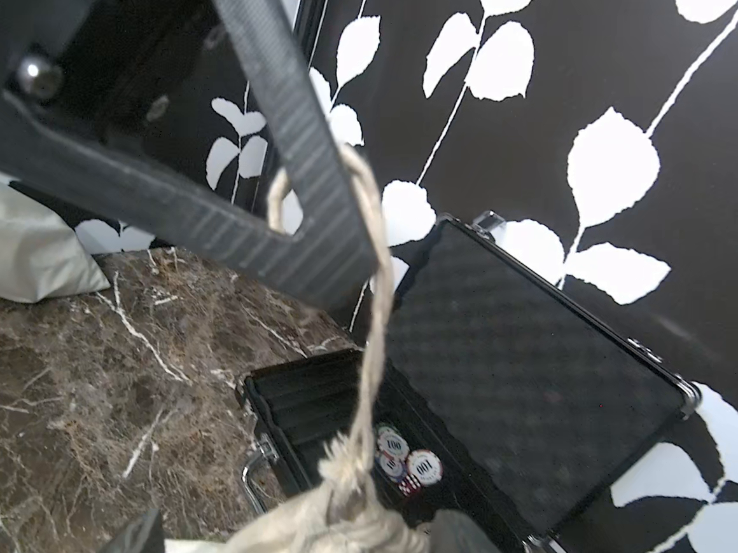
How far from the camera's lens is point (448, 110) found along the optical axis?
0.580 metres

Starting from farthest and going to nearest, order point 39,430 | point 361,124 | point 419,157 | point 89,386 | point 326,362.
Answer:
1. point 361,124
2. point 419,157
3. point 326,362
4. point 89,386
5. point 39,430

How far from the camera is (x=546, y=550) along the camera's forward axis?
1.722 ft

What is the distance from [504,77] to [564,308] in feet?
0.833

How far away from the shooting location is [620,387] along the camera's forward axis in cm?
43.9

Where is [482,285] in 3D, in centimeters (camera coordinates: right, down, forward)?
(12.6, 1.0, 53.0)

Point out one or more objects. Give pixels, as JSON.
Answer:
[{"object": "twisted drawstring", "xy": [377, 315]}]

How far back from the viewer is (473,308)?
53.6 cm

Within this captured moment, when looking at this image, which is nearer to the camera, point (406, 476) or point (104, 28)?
point (104, 28)

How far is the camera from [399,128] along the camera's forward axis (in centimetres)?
63.1

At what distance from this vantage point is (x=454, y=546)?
8.6cm

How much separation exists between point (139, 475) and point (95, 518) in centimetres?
5.1

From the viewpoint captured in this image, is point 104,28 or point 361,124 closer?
point 104,28

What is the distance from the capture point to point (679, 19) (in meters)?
0.431

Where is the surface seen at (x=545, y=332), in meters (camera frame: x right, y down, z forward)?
(0.177, 0.055, 0.482)

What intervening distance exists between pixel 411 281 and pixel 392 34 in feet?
1.072

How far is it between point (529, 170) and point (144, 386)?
498mm

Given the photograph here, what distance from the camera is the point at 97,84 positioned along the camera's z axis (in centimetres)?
7.4
